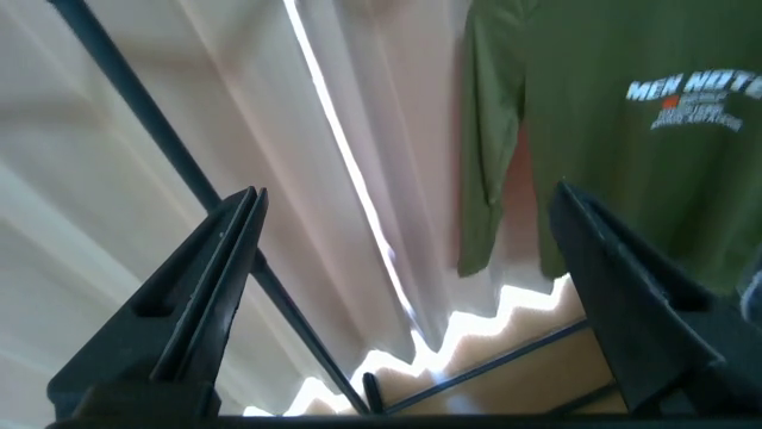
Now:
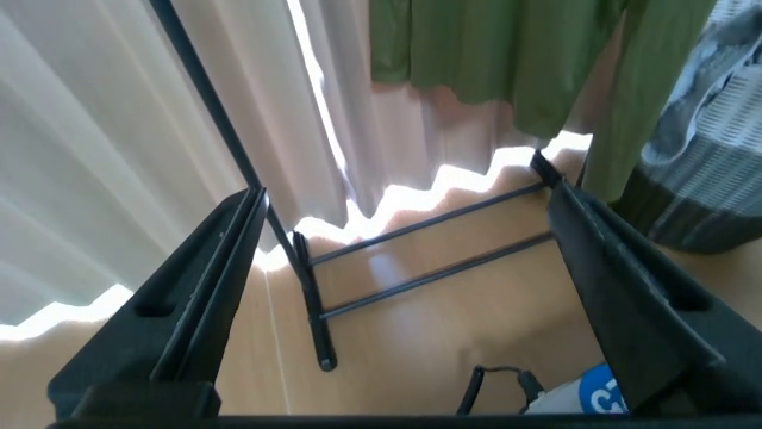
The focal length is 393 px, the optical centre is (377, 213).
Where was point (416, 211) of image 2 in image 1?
[482, 336]
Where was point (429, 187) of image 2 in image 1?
[494, 314]
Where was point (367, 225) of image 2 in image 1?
[435, 359]
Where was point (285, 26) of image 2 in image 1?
[360, 224]
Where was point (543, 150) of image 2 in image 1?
hidden
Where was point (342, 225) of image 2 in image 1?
[410, 361]
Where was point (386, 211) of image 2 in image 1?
[453, 341]
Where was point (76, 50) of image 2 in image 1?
hidden
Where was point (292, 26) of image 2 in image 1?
[367, 223]
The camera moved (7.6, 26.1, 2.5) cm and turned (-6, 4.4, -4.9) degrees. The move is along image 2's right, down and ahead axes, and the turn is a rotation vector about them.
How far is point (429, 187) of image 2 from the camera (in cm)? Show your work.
Match in image 1: (494, 314)
Lens distortion: small
With the camera's turn undone = (494, 314) rotated by (6, -4.4, 4.9) degrees = (453, 278)
Shift in y = 278 - 187 = 91 px
Pixels from centre = 278 - 213 = 65 px
Depth = (focal length · move down - pixels from centre · move ahead) / shift = (393 · 26.1 - 65 · 2.5) / 91 = (10257.3 - 162.5) / 91 = 10094.8 / 91 = 110.9 cm
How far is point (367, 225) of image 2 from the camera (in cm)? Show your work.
Match in image 1: (435, 359)
Lens distortion: small
With the camera's turn undone = (435, 359) rotated by (6, -4.4, 4.9) degrees = (393, 316)
Shift in y = 316 - 225 = 91 px
Pixels from centre = 316 - 213 = 103 px
Depth = (focal length · move down - pixels from centre · move ahead) / shift = (393 · 26.1 - 103 · 2.5) / 91 = (10257.3 - 257.5) / 91 = 9999.8 / 91 = 109.9 cm
